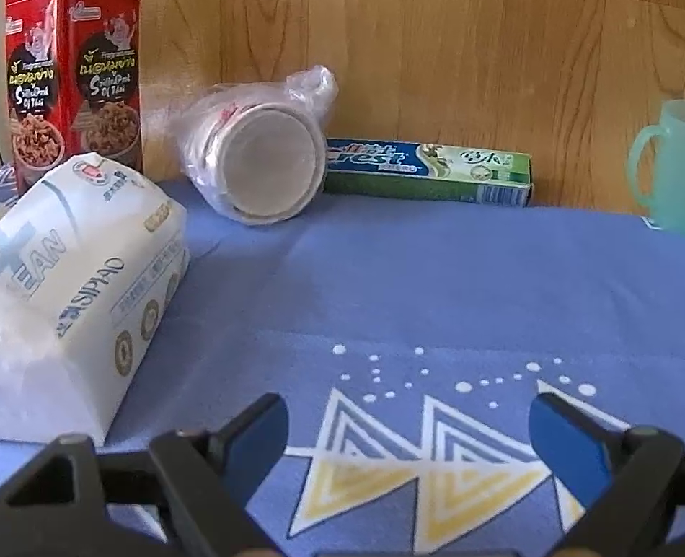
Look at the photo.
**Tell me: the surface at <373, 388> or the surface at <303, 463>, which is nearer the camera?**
surface at <303, 463>

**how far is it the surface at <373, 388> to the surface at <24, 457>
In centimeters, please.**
13.7

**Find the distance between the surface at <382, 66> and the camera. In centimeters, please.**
45.0

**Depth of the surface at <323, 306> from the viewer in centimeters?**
26.1

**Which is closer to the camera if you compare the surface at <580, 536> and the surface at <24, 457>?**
surface at <580, 536>

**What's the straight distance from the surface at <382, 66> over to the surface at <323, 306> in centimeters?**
27.9

